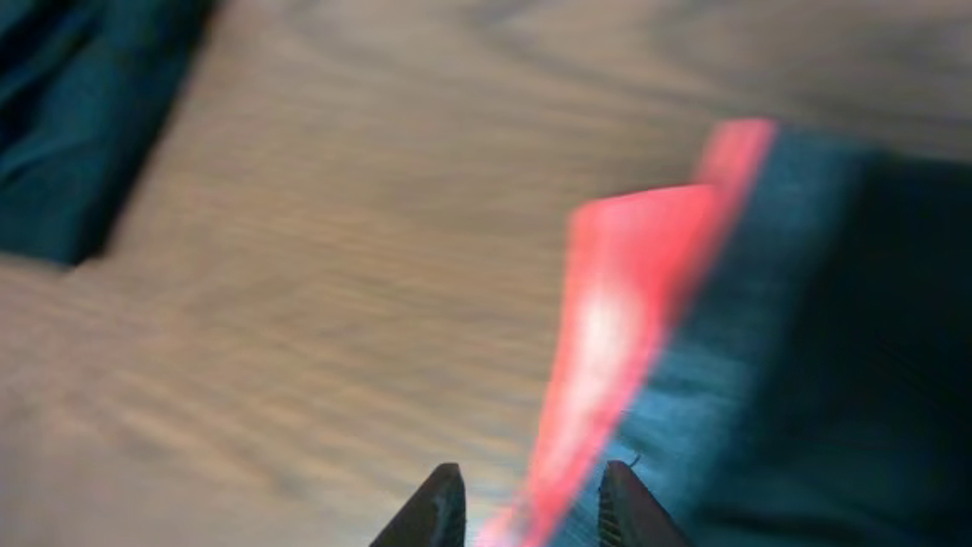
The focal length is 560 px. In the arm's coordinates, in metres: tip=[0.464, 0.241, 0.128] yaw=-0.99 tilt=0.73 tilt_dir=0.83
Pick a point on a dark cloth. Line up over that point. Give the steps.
Dark cloth: at (848, 437)
Going straight down, the gripper lands at: (606, 479)
Error right in the picture ≈ 0.089 m
Error up in the picture ≈ 0.016 m
Picture right, in the arm's axes = (cos(yaw), sin(yaw)) = (cos(-0.99), sin(-0.99)) = (0.549, -0.836)
Picture up, in the arm's axes = (-sin(yaw), cos(yaw)) = (0.836, 0.549)
Move = error right * picture right + error up * picture up = 0.089 * (0.549, -0.836) + 0.016 * (0.836, 0.549) = (0.062, -0.066) m
Goal = tip + move = (0.464, 0.241) + (0.062, -0.066) = (0.526, 0.175) m
Length of the move = sqrt(0.062^2 + (-0.066)^2) = 0.091 m
Lined up already (within 0.02 m)? 0.091 >= 0.02, so no
